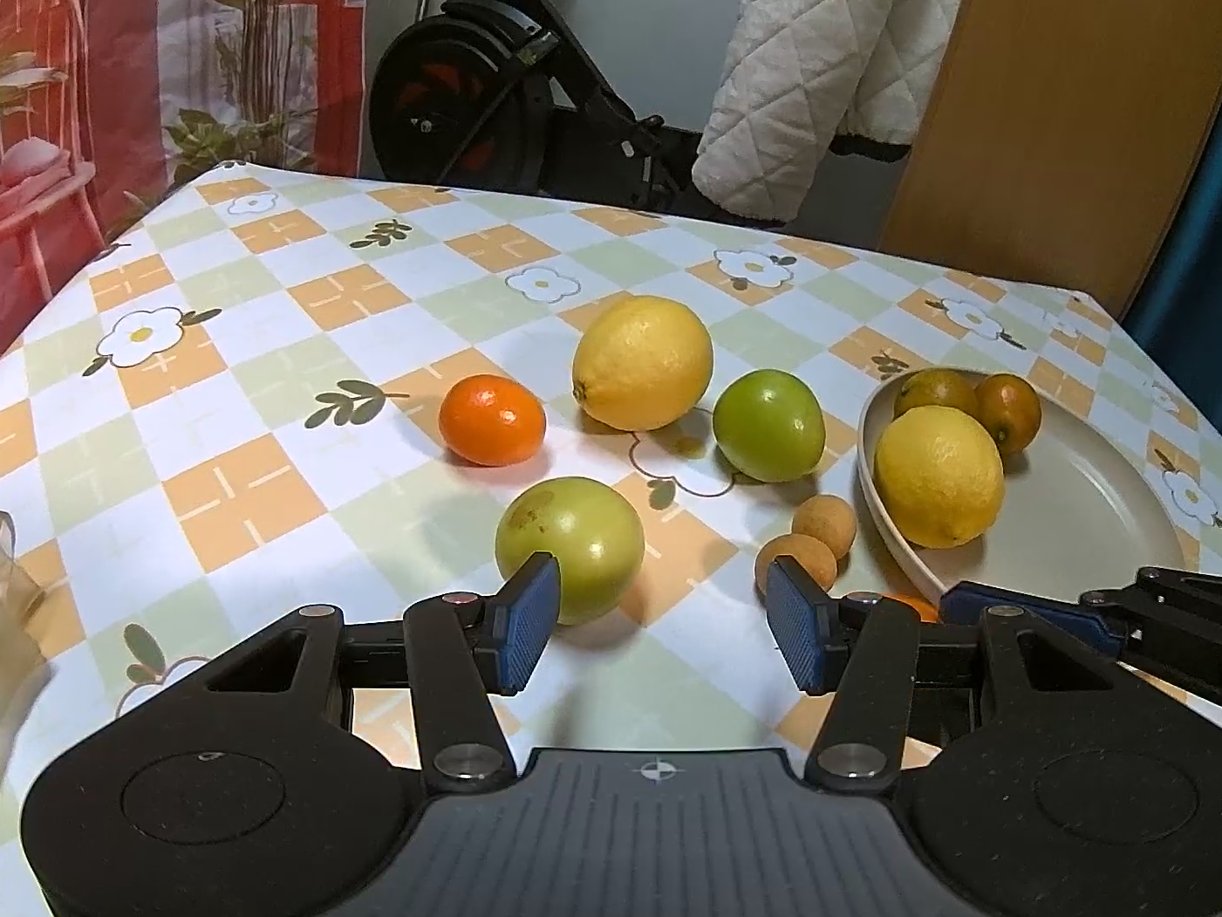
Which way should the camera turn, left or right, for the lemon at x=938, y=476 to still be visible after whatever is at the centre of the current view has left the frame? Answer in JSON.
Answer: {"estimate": "right"}
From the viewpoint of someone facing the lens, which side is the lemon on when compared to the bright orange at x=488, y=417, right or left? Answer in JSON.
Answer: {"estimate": "left"}
